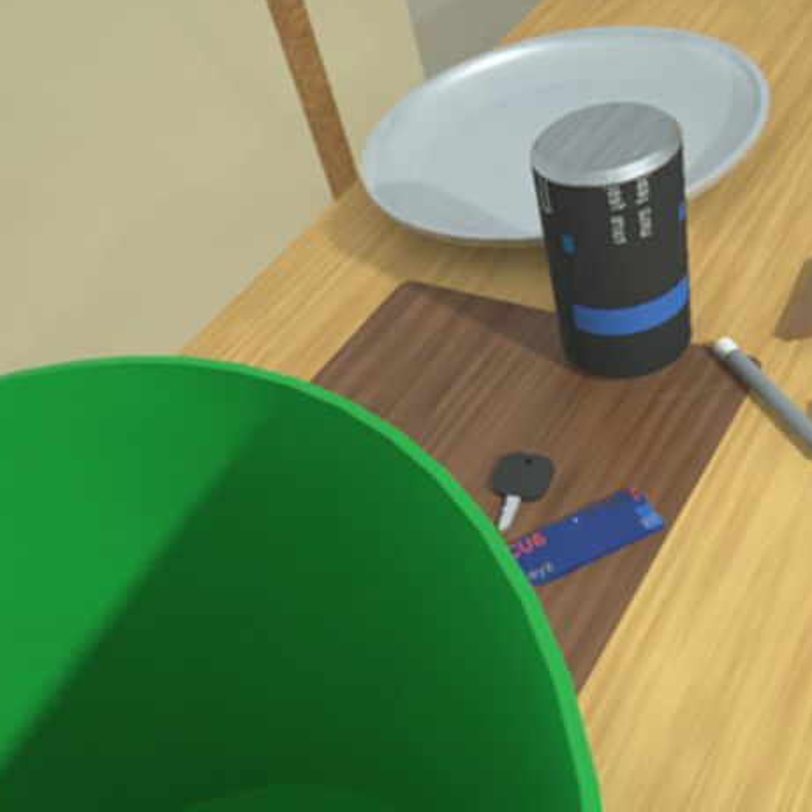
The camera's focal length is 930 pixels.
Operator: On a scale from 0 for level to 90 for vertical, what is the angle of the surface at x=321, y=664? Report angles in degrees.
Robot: about 81°
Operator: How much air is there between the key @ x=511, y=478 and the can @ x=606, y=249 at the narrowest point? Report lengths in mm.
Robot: about 56mm
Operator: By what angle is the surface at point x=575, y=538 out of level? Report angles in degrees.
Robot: about 0°
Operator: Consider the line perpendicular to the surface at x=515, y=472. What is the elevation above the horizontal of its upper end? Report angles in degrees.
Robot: about 89°
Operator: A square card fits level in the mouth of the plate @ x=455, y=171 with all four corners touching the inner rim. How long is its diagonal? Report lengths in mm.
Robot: about 257mm
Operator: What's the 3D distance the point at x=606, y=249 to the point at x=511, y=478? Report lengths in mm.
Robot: about 114mm
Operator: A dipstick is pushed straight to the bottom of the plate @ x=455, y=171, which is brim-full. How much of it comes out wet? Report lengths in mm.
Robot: about 22mm
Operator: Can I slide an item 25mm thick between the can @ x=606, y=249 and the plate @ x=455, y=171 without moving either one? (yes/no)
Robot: yes
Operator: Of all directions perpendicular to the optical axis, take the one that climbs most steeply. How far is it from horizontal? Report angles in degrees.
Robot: about 48°
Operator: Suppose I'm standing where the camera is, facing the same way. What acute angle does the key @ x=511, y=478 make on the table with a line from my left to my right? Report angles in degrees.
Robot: about 66°
